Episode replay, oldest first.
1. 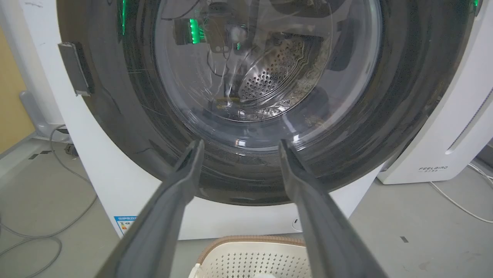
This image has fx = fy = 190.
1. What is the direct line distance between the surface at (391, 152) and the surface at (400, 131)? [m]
approximately 0.039 metres
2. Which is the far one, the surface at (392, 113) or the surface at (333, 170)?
the surface at (333, 170)
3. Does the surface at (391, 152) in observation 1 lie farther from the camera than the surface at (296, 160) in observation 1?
yes
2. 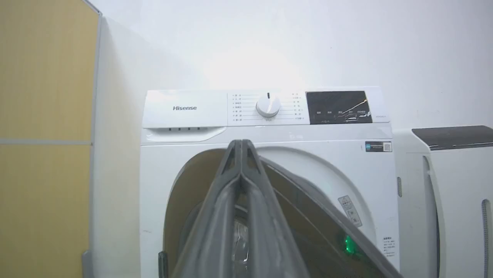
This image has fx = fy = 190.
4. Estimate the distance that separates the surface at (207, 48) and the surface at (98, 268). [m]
approximately 1.248 metres
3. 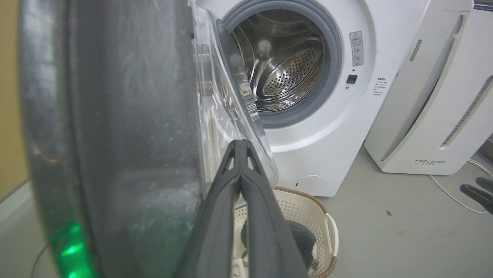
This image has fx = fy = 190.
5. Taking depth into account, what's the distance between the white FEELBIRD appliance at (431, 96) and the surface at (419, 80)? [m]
approximately 0.076 metres
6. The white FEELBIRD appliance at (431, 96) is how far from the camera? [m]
approximately 0.640 metres
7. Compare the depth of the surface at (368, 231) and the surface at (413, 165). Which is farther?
the surface at (413, 165)
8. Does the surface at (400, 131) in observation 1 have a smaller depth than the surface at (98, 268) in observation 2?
yes
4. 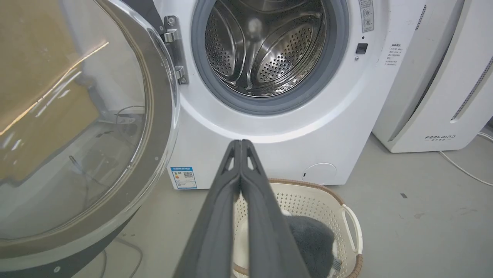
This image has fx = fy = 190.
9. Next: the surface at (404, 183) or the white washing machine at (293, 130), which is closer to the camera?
the white washing machine at (293, 130)
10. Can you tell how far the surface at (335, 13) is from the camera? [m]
approximately 0.371 metres
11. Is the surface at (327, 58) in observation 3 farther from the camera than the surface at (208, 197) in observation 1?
yes
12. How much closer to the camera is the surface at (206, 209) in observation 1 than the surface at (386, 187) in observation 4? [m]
0.258 metres
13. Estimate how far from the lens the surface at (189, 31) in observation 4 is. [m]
approximately 0.390 metres
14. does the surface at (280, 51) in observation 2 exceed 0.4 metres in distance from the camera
yes
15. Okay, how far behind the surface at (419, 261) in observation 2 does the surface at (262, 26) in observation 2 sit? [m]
approximately 0.329 metres
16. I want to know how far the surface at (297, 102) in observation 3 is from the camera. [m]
approximately 0.564 metres
